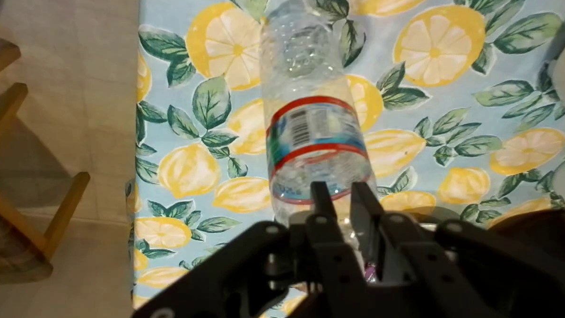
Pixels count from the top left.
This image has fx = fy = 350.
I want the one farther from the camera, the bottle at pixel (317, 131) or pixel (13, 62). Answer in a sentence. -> Measured from the camera, the farther of the bottle at pixel (317, 131) and pixel (13, 62) is pixel (13, 62).
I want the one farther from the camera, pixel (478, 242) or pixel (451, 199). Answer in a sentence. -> Measured from the camera, the farther of pixel (478, 242) and pixel (451, 199) is pixel (451, 199).
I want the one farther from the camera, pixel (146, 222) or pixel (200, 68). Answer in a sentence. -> Measured from the camera, the farther of pixel (146, 222) and pixel (200, 68) is pixel (146, 222).
